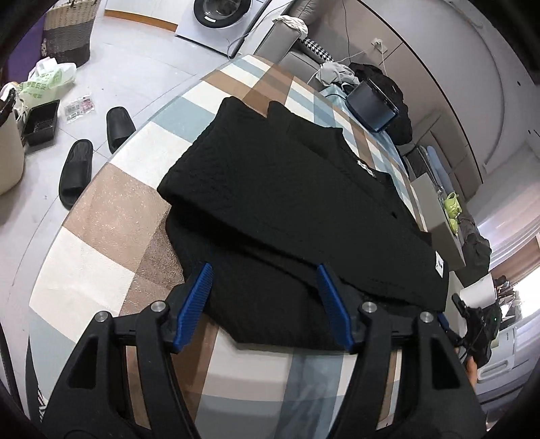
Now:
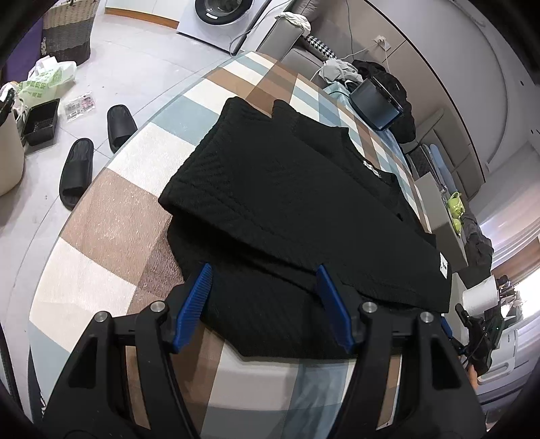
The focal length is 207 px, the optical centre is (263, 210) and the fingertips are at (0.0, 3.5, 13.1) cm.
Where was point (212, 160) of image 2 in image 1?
[208, 153]
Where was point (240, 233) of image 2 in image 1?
[235, 221]
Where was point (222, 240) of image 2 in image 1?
[217, 229]
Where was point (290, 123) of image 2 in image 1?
[284, 123]
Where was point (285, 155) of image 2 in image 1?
[279, 150]
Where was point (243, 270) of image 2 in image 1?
[241, 261]
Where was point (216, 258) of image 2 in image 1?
[213, 248]
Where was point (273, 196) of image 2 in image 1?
[267, 187]
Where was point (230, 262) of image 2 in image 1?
[227, 251]
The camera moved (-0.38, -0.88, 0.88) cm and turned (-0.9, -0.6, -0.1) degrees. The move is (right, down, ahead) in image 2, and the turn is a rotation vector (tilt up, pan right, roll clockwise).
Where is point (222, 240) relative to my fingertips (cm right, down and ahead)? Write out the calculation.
Match in image 1: (217, 229)
Lens distortion: small
Corrected for the turn = (217, 229) rotated by (0.9, 0.6, 0.1) degrees = (219, 226)
Disparity in y = 226 - 240 = -14 px
Pixels from centre = 226 - 210 = 16 px
Depth = (focal length × move down - pixels from centre × move ahead) / disparity = (207 × (-0.88) - 16 × 0.88) / (-14) = (-182.16 - 14.08) / (-14) = -196.24 / (-14) = 14.0 cm
Right of the camera = (x - centre x) × depth / focal length = (222 - 263) × 14.0 / 207 = -2.8 cm
Down from the camera = (y - centre y) × depth / focal length = (240 - 210) × 14.0 / 207 = 2.0 cm
From the fingertips = (right, down, depth) - fingertips = (-2.8, 2.0, 14.0) - (0.0, 3.5, 13.1) = (-2.8, -1.5, 0.9) cm
Is that point where the fingertips would close? maybe
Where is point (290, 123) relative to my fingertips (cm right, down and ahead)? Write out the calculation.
Match in image 1: (284, 123)
Lens distortion: small
Corrected for the turn = (284, 123) rotated by (0.9, 0.6, 0.1) degrees = (286, 119)
Disparity in x = 286 - 290 = -4 px, too small to triangulate
Depth ≈ 28.2 cm
Right of the camera ≈ 3.8 cm
Down from the camera ≈ -12.7 cm
From the fingertips = (right, down, depth) - fingertips = (3.8, -12.7, 28.2) - (0.0, 3.5, 13.1) = (3.8, -16.2, 15.1) cm
Is that point where the fingertips would close? no
